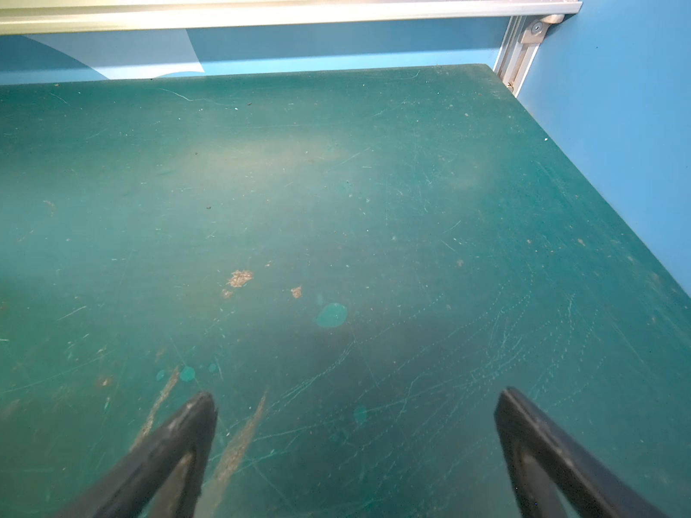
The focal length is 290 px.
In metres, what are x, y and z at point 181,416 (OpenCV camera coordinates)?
(-0.045, 0.040, 0.083)

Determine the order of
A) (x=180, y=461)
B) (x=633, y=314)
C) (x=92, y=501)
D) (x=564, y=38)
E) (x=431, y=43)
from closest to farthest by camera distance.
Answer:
(x=92, y=501) → (x=180, y=461) → (x=633, y=314) → (x=564, y=38) → (x=431, y=43)

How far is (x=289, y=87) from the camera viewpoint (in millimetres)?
355

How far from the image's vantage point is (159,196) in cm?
24.5

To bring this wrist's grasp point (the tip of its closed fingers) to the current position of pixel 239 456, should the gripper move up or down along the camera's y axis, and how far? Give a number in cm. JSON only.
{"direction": "down", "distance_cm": 4.3}

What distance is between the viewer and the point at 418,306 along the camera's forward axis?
192 mm

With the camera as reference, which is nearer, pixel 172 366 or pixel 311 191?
pixel 172 366

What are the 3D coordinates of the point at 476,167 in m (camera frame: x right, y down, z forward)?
(0.126, -0.083, 0.274)

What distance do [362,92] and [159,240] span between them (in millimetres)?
275

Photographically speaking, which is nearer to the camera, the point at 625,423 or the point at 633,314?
the point at 625,423

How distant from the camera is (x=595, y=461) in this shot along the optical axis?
67 mm

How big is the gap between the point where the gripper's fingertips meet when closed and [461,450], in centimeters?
8.9

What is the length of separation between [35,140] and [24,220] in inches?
4.52

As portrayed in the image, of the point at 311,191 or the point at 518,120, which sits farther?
the point at 518,120

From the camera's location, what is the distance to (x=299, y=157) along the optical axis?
0.277 meters

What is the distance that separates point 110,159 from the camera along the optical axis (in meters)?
0.271

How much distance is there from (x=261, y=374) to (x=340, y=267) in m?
0.081

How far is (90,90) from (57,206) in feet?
0.643

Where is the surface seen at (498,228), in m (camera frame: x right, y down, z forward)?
(0.123, -0.024, 0.231)

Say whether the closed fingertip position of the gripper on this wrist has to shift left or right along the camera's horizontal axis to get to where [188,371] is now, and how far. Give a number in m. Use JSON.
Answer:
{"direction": "left", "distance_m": 0.090}

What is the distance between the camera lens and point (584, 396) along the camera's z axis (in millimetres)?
164

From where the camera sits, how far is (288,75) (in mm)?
373

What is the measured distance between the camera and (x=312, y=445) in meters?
0.149

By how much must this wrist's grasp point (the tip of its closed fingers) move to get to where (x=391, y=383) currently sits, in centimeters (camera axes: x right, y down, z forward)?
(2.4, 1.9, 6.8)

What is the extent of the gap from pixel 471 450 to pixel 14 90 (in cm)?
56.4

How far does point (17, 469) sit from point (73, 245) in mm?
132

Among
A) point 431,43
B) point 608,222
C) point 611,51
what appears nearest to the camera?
point 608,222
